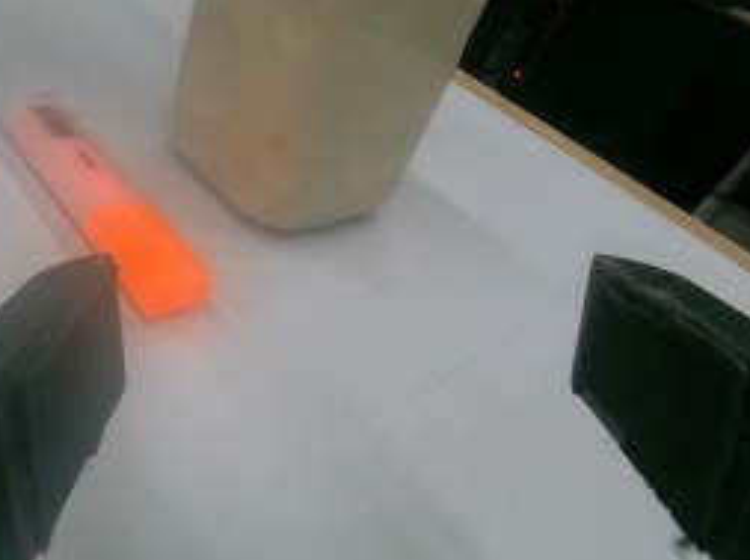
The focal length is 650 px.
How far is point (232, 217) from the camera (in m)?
0.25
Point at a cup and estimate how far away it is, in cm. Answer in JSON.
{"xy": [324, 66], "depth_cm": 20.1}
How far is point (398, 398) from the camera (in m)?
0.20
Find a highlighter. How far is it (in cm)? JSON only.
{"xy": [117, 217], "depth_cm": 20.1}
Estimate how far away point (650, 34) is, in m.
1.51
